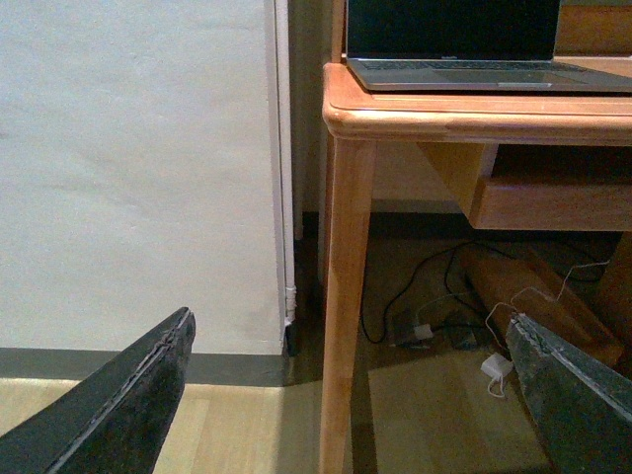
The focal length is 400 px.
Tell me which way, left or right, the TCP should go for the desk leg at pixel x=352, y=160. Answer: right
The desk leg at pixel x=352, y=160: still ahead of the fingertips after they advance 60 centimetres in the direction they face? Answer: no
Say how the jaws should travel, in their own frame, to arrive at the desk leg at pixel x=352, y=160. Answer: right: 2.4 centimetres, then down: 4.4 centimetres, then forward: 26.7 centimetres
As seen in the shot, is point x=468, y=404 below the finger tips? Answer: yes
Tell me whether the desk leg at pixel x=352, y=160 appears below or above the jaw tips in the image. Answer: above
